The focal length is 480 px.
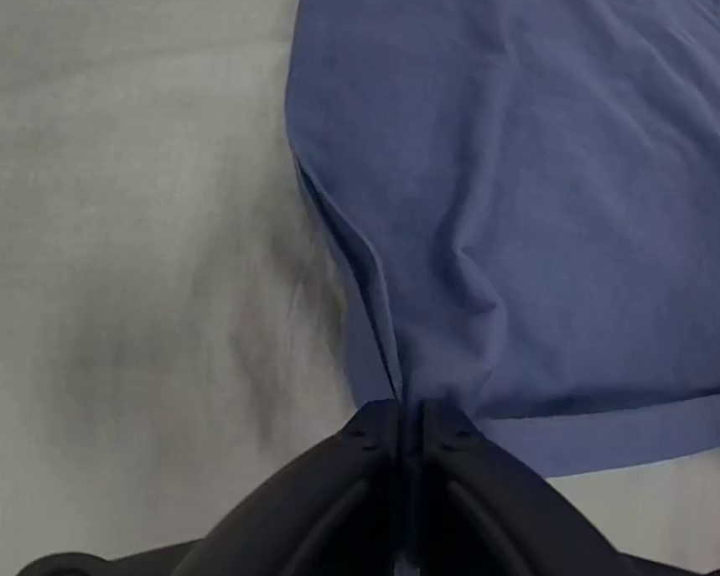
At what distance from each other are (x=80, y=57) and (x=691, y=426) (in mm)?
331

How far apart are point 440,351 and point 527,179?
0.297 ft

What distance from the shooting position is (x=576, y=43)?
238mm

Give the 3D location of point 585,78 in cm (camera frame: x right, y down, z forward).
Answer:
(12.6, -11.6, 22.8)

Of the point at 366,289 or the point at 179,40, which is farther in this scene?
the point at 179,40

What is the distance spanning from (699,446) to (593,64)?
217 millimetres

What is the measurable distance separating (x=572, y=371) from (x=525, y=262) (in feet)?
0.157

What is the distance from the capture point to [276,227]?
6.97 inches

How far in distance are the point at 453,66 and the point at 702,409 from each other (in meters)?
0.203

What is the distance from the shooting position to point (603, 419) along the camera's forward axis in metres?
0.165

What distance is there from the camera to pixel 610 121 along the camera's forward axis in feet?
0.721

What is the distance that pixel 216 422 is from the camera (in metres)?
0.151

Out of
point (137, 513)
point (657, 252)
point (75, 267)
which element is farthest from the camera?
point (657, 252)

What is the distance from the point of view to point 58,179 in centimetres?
16.9

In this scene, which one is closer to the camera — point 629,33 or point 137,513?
point 137,513

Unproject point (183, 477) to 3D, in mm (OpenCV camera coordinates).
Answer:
(-58, 63, 143)

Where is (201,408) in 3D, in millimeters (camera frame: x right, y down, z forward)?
(-53, 41, 152)

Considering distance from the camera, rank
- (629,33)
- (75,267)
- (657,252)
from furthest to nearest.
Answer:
(629,33), (657,252), (75,267)

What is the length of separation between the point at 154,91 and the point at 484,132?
5.94 inches

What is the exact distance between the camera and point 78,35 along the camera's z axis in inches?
7.69

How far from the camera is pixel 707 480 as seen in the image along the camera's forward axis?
16.6 centimetres

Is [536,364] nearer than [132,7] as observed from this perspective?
Yes

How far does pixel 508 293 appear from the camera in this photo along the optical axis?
0.176 meters
